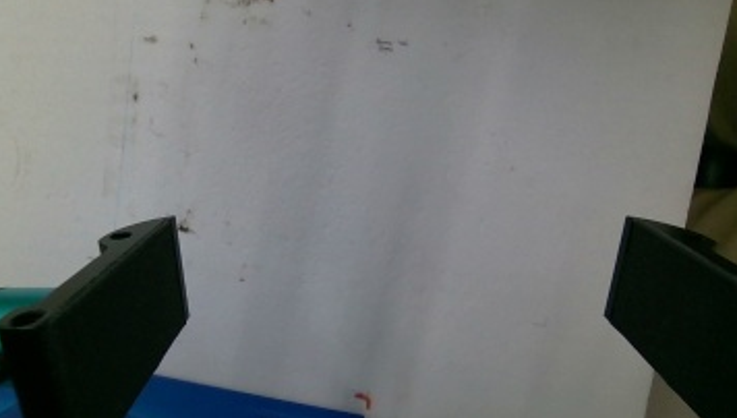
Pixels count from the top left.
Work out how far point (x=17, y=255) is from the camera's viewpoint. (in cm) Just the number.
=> 25
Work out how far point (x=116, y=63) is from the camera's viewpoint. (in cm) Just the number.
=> 24
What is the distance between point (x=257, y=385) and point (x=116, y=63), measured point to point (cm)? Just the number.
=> 19
